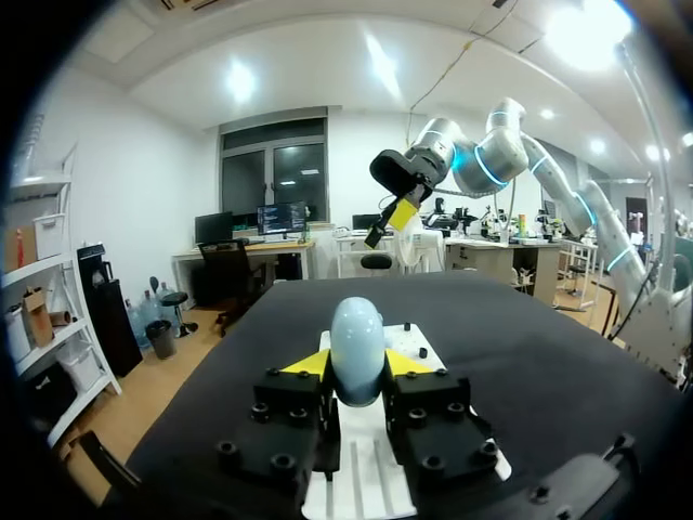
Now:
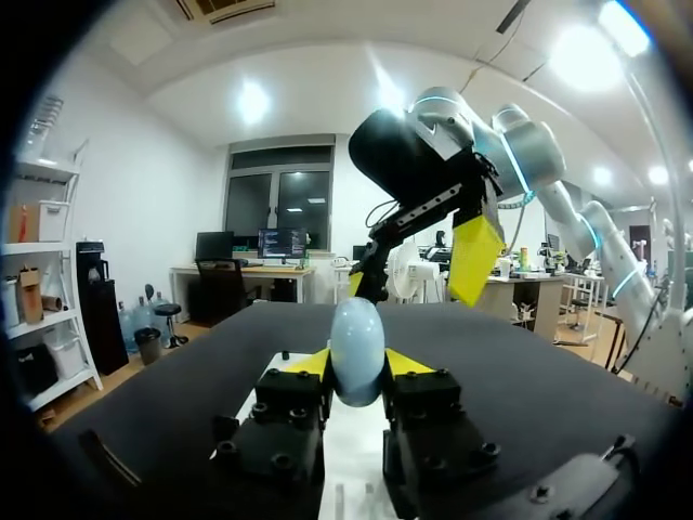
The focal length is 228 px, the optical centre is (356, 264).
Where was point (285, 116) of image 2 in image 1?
[275, 93]
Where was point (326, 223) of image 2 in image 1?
[323, 195]
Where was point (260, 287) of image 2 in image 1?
[264, 264]
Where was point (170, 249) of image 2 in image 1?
[169, 238]
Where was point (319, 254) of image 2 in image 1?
[319, 225]
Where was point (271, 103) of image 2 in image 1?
[260, 83]
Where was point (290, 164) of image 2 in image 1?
[283, 139]
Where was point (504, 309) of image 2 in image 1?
[504, 273]
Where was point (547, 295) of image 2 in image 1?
[545, 261]
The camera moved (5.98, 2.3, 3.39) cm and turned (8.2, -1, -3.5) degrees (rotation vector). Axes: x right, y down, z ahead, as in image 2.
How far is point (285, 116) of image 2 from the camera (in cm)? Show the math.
Same point in image 1: (275, 93)
Lens distortion: too large to triangulate
Depth by eye ≈ 209.4 cm
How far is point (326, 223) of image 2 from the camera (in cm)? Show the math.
Same point in image 1: (323, 195)
Lens distortion: small
With the camera's turn undone = (323, 195) rotated by (-8.2, 1, 3.5) degrees = (331, 228)
Shift in x = 331 - 326 = 5 px, too small to triangulate
Depth by eye ≈ 277.3 cm
